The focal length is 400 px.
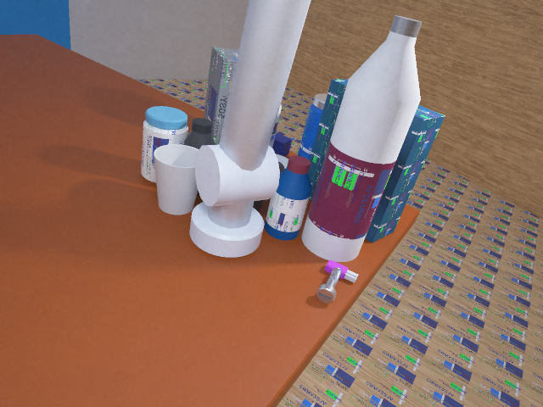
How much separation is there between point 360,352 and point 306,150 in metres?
0.908

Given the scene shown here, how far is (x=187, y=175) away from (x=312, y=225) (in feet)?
0.600

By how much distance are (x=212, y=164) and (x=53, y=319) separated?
226 millimetres

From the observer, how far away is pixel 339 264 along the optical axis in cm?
53.6

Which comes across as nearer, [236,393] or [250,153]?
[236,393]

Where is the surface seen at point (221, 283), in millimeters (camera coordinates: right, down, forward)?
(-60, 95, 479)

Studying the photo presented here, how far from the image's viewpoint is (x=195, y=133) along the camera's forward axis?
23.39 inches

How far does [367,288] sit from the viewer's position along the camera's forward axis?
1.661 meters

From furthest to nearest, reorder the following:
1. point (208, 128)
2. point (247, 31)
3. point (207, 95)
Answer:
1. point (207, 95)
2. point (208, 128)
3. point (247, 31)

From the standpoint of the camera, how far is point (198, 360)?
384 millimetres

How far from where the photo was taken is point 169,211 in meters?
0.575

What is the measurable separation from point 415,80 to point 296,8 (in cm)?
16.6

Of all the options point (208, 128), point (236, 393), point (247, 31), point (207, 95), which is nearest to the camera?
point (236, 393)

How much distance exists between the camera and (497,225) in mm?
2413

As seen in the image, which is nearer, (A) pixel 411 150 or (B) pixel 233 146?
(B) pixel 233 146

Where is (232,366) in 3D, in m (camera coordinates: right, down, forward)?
(-0.037, 0.157, 0.386)

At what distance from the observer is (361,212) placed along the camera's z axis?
1.711 ft

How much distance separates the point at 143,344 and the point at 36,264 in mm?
165

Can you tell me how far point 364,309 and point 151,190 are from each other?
115.8cm

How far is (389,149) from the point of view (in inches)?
18.83

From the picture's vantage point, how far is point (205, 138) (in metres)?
0.597

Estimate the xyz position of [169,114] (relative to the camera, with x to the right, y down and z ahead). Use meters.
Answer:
(-0.154, -0.135, 0.606)

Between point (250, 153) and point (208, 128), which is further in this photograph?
point (208, 128)
